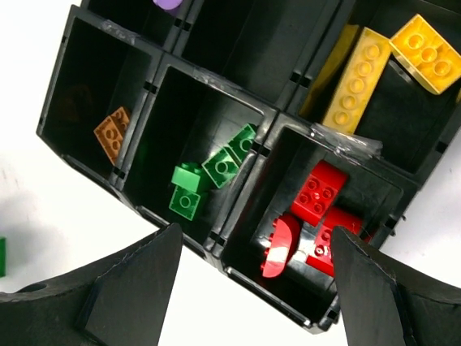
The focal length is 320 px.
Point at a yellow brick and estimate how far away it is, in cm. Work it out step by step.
Location: (420, 49)
Edges: (401, 30), (453, 82)
Span in the image = sqrt((453 - 401)^2 + (82 - 30)^2) = 74 px
Actual span: about 6.4 cm
Depth = focal length * actual span / span in the image = 320 * 6.4 / 74 = 27.7 cm
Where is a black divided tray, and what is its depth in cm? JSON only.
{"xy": [125, 61], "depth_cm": 38.1}
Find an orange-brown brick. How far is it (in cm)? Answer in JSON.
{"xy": [110, 131], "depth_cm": 38.3}
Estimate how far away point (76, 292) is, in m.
0.07
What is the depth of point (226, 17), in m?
0.31
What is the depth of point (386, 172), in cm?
23.2
